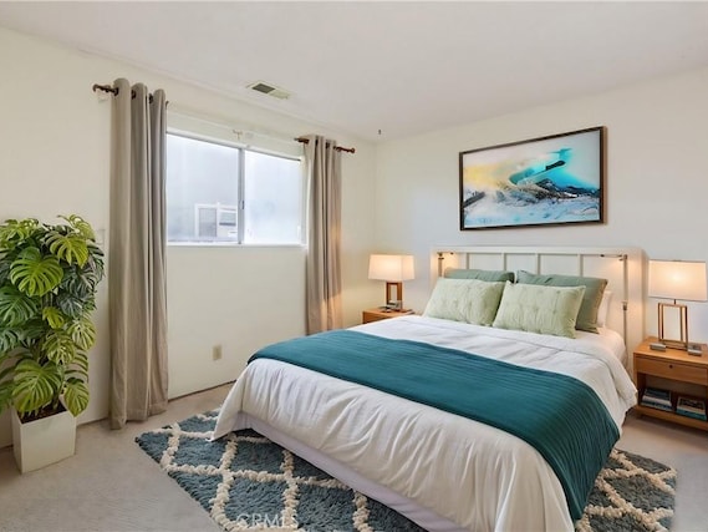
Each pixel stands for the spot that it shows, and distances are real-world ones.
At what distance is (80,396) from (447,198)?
11.2 ft

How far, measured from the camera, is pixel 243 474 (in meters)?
2.03

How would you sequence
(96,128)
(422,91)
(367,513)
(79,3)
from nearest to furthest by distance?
(367,513), (79,3), (96,128), (422,91)

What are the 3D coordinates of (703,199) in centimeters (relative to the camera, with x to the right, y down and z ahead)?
(243, -46, 268)

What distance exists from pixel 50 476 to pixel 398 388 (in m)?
1.89

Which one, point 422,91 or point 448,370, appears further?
point 422,91

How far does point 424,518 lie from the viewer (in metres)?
1.59

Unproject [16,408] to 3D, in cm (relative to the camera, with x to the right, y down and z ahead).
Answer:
(-177, 75, 206)

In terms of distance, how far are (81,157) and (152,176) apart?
16.5 inches

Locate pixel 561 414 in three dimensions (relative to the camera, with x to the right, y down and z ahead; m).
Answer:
(0.83, 0.59, 1.54)

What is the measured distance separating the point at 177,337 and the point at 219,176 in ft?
4.53

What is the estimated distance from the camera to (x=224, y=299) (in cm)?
331

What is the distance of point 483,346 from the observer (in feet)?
7.85

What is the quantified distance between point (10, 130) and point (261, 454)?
2386 mm

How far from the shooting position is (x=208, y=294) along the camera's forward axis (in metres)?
3.21

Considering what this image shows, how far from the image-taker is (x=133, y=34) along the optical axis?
7.66ft

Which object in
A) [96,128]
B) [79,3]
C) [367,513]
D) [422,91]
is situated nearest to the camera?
[367,513]

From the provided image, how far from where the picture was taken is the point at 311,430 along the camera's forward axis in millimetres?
1920

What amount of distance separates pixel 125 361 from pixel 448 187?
3.23 metres

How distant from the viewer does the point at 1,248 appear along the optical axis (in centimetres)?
204

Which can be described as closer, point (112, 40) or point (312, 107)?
point (112, 40)

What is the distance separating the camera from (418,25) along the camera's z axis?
2.19 metres
